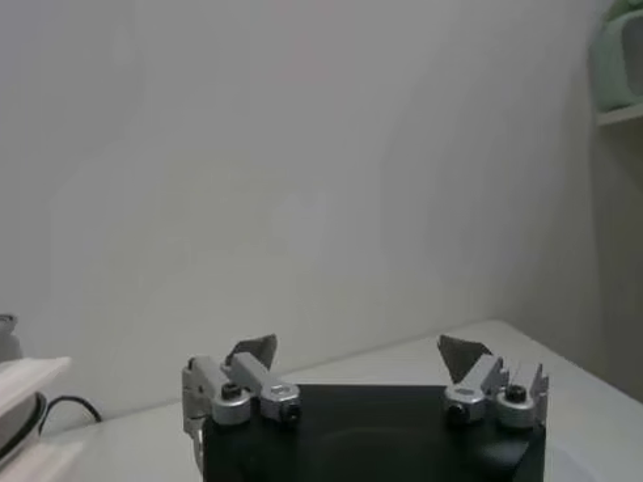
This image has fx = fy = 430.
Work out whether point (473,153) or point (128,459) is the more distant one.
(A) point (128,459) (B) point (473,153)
B
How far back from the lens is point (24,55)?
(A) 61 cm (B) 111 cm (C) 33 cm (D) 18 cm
A
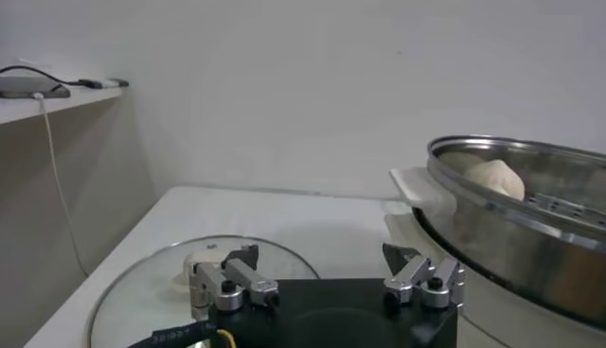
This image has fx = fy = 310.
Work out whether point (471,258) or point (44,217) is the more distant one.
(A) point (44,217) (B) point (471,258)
A
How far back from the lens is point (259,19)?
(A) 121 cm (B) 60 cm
B
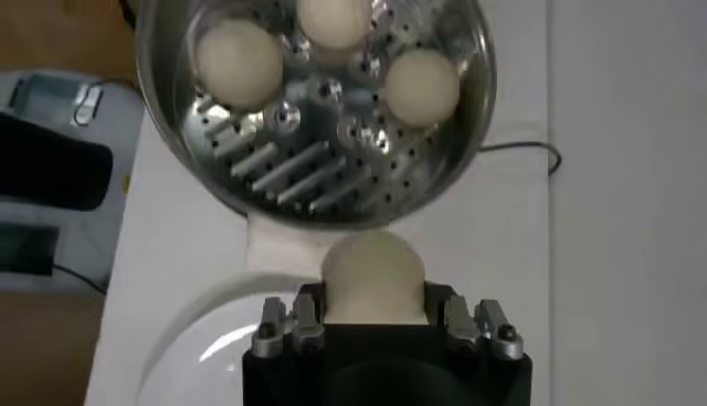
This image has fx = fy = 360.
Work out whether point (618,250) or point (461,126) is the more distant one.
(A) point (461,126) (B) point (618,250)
B
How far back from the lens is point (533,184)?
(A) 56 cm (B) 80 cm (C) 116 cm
A
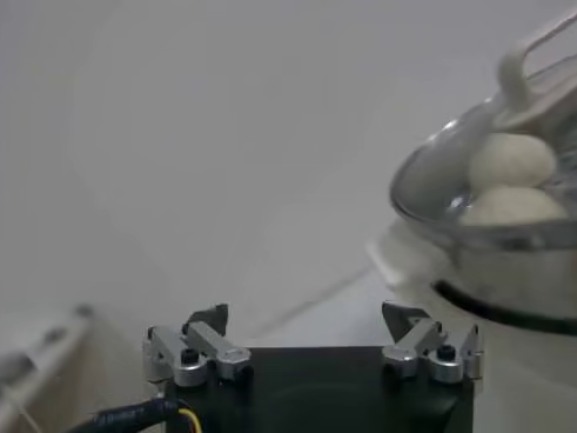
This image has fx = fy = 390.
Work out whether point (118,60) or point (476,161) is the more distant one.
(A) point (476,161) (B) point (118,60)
B
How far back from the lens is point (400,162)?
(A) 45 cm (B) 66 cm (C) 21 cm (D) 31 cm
B
